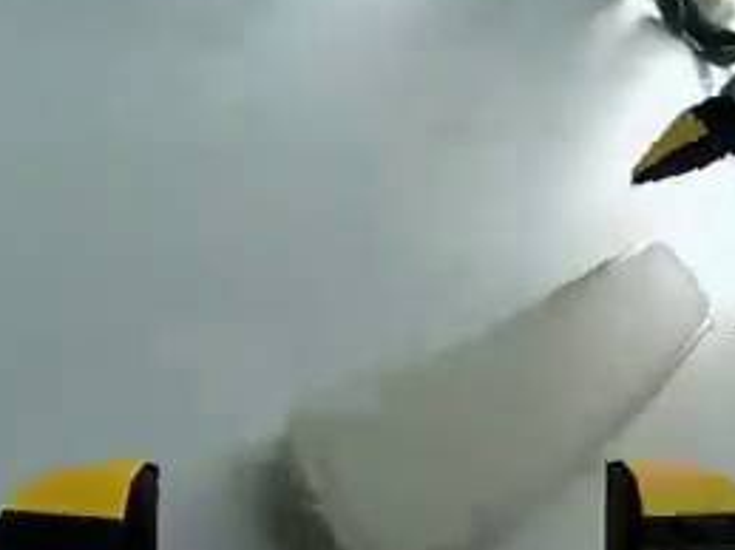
straight-line distance the surface at (92, 177) to the surface at (532, 480) (cm): 17.4
the surface at (80, 233) vs the surface at (520, 128) nearer: surface at (80, 233)
measured depth of the surface at (532, 480) (cm): 17.4
farther object (the surface at (549, 168) | the surface at (15, 66)): surface at (549, 168)
range the surface at (15, 66) to the surface at (549, 168) (cm): 28.1
farther from camera (the surface at (691, 525) vs the surface at (92, 177)): surface at (92, 177)
